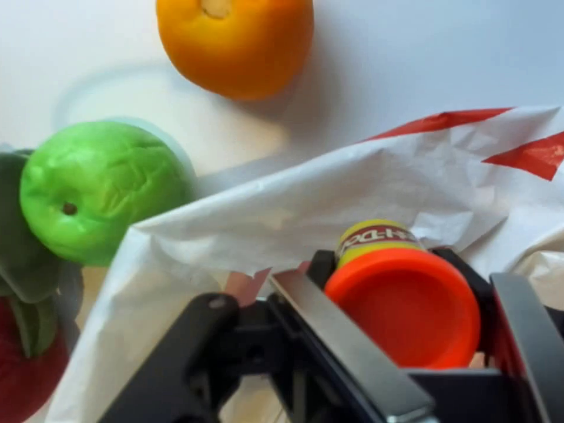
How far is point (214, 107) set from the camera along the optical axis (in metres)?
0.257

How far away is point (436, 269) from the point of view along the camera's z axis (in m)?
0.115

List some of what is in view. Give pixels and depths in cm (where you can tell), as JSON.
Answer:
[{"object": "orange-red lid", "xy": [408, 312]}, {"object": "green apple", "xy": [102, 187], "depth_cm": 20.7}, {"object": "round orange fruit", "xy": [243, 46], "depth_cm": 19.1}, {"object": "open white plastic bag", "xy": [291, 205], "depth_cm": 19.2}]

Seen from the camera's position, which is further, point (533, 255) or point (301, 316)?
point (533, 255)

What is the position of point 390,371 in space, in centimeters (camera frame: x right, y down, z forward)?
(2.1, 3.0, 8.1)

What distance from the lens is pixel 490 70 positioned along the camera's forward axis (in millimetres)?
228

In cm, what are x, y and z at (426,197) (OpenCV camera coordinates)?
(7.1, -0.7, 20.8)

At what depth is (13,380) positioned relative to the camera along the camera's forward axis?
0.842 ft

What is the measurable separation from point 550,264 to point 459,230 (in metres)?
0.043

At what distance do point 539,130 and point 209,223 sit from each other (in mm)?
169

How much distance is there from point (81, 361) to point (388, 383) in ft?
0.428

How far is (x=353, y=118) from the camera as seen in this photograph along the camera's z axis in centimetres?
24.5

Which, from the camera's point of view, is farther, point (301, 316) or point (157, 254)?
point (157, 254)

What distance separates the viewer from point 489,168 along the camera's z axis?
21.7 cm

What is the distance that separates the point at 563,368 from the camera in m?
0.079

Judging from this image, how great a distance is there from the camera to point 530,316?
9.6 centimetres

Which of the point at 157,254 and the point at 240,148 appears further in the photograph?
the point at 240,148

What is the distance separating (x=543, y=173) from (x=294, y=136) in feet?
0.439
